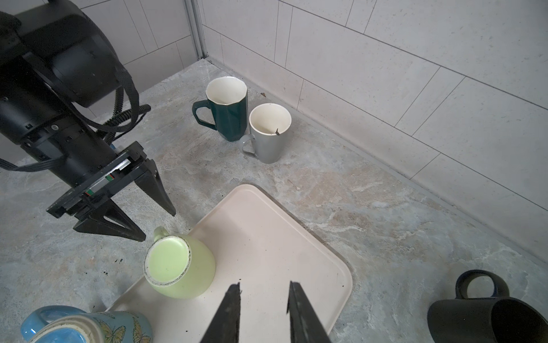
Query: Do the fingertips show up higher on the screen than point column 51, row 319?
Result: yes
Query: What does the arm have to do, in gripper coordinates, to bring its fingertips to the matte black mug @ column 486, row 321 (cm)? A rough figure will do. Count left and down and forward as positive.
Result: (-27, 15, 7)
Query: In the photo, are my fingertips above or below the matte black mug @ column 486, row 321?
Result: above
